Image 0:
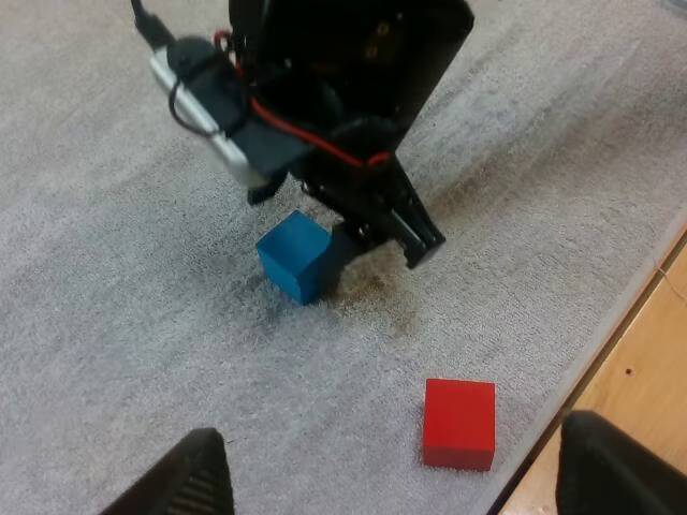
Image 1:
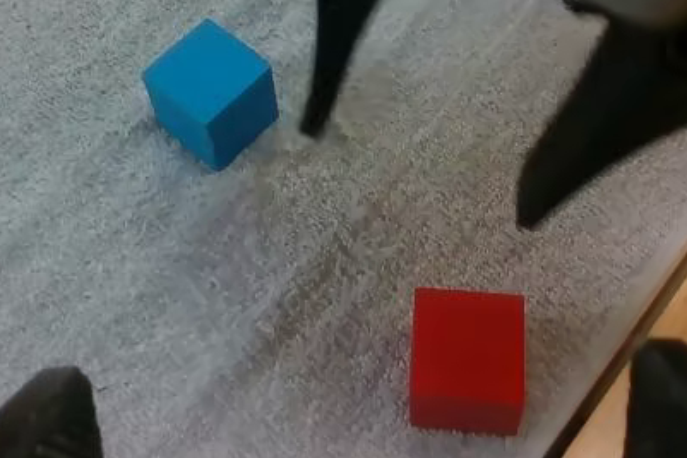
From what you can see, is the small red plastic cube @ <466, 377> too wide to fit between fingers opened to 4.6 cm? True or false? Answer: False
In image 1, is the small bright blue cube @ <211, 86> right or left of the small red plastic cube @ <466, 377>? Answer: Left
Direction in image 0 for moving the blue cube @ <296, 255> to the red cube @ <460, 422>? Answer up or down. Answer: Down
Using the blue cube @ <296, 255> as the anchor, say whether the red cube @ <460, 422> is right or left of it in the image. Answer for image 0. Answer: Right
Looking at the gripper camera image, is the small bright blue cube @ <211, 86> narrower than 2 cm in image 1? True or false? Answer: False
